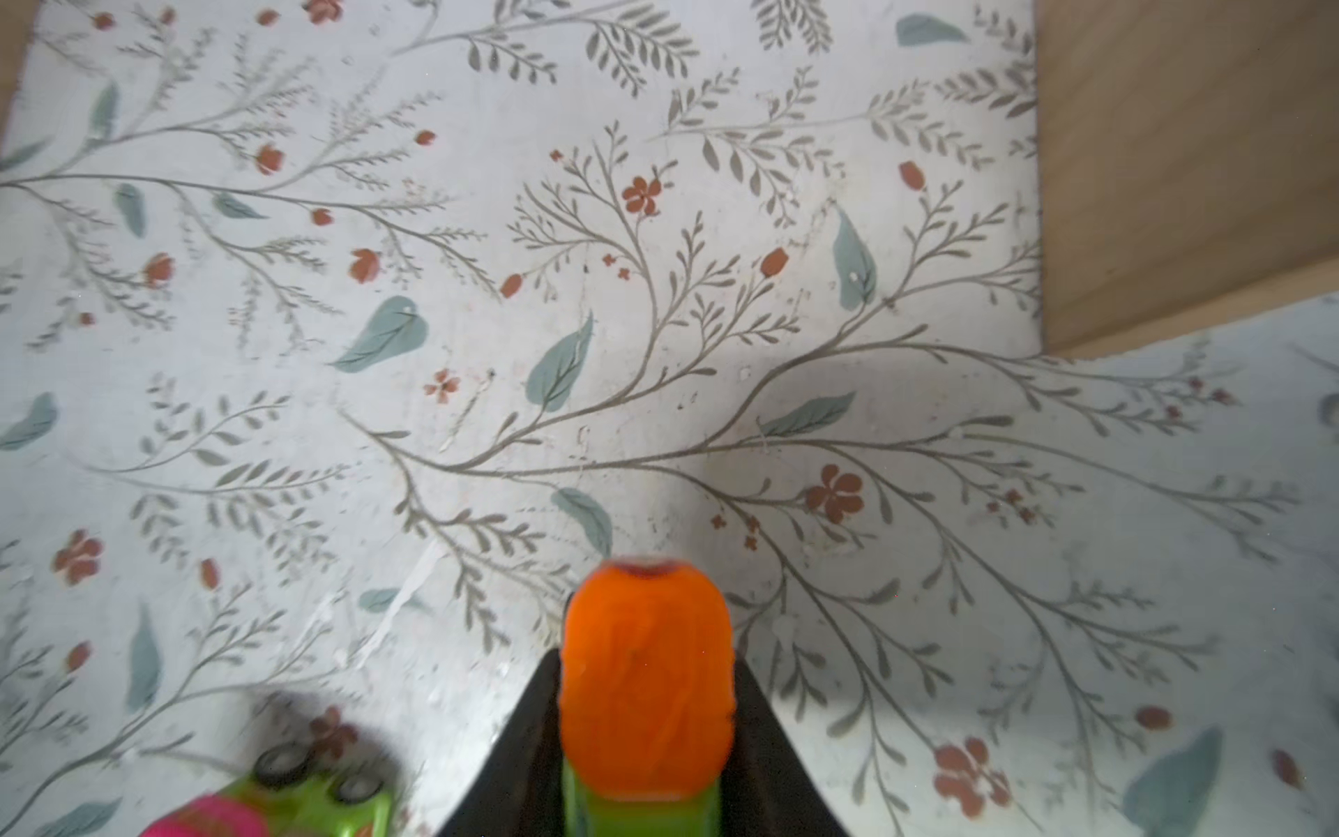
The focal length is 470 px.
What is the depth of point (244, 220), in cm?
16.6
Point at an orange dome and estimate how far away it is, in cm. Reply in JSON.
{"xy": [648, 655], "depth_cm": 6.5}
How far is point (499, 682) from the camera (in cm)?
13.8
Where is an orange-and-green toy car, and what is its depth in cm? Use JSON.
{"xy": [295, 800], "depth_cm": 12.5}
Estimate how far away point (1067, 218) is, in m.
0.131
